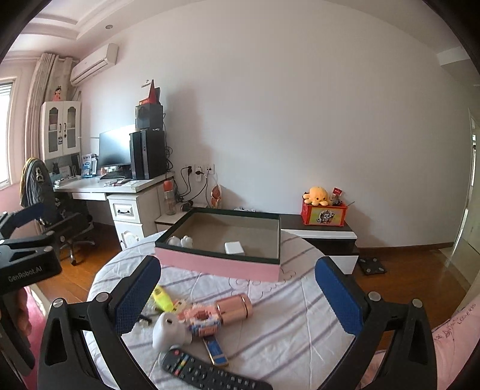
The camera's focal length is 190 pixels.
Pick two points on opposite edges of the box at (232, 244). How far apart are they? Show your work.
Actual size ≈ 30.3 cm
Edges: (158, 238), (280, 248)
Apparent size = √((280 - 158)² + (248 - 238)²) = 122 px
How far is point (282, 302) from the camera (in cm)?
29.4
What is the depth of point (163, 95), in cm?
133.7
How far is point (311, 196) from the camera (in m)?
1.247
